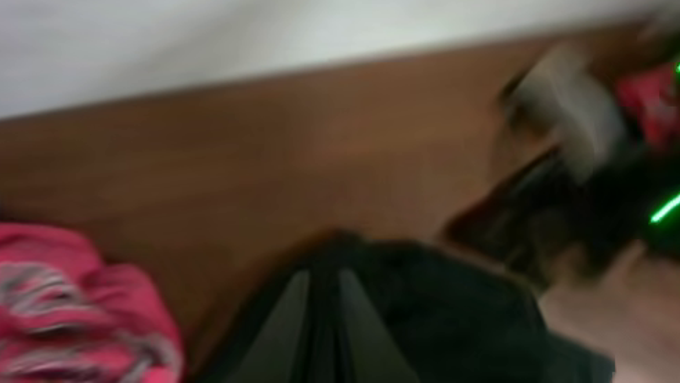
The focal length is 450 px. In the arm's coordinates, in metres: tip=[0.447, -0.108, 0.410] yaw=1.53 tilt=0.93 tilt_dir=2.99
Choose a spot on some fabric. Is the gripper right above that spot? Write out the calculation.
Fabric: pixel (13, 309)
Where the gripper would land: (262, 345)
Gap right in the picture ≈ -0.224 m
Gap up in the picture ≈ 0.023 m
Picture right, in the arm's axes = (cos(yaw), sin(yaw)) = (cos(1.53), sin(1.53)) = (0.041, 0.999)
Picture up, in the arm's axes = (-sin(yaw), cos(yaw)) = (-0.999, 0.041)
Move = gap right × picture right + gap up × picture up = -0.224 × (0.041, 0.999) + 0.023 × (-0.999, 0.041) = (-0.032, -0.223) m
Target = tip + move = (0.447, -0.108) + (-0.032, -0.223) = (0.415, -0.331) m
Length of the move = √((-0.032)² + (-0.223)²) = 0.225 m
Lined up (within 0.02 m)? 0.225 ≥ 0.02, so no
